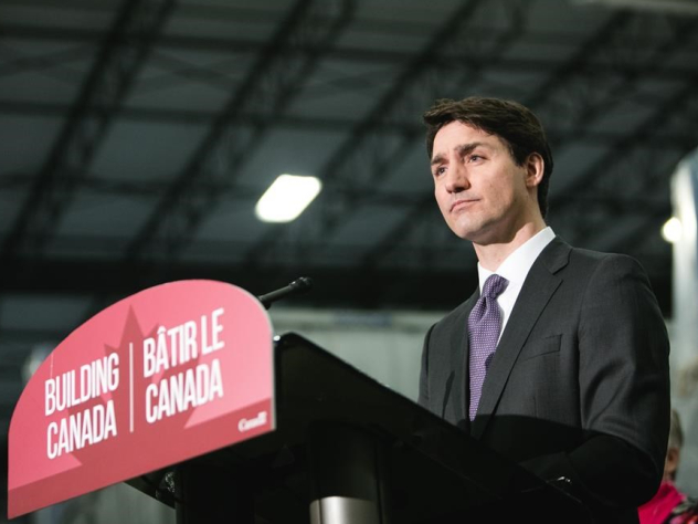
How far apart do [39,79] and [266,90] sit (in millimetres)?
2717

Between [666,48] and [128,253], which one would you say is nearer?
[666,48]

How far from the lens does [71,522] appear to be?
1663cm

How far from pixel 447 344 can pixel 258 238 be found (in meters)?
17.0

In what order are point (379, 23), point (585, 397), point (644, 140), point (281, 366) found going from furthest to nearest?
1. point (644, 140)
2. point (379, 23)
3. point (585, 397)
4. point (281, 366)

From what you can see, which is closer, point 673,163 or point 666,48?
point 666,48

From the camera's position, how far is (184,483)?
205 centimetres

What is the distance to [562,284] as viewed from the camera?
229 cm

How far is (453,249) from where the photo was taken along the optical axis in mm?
21121

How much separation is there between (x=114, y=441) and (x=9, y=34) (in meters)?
12.6

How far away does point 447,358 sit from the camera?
2.48 m

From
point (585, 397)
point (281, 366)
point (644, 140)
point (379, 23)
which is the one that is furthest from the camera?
point (644, 140)

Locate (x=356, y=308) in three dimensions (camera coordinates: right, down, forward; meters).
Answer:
(0.12, 0.77, 21.08)

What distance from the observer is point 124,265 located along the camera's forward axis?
19337 mm

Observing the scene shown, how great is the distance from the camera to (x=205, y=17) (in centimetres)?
1397

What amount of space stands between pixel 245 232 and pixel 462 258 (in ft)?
13.5

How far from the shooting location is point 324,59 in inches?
592

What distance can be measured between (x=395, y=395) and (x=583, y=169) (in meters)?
17.6

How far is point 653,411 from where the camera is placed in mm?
2076

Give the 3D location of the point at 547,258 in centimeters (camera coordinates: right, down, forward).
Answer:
(36, -1, 238)

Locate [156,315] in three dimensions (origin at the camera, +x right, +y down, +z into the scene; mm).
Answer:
(-264, 73, 1769)

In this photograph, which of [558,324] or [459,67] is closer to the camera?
[558,324]

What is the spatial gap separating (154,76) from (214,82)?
720mm
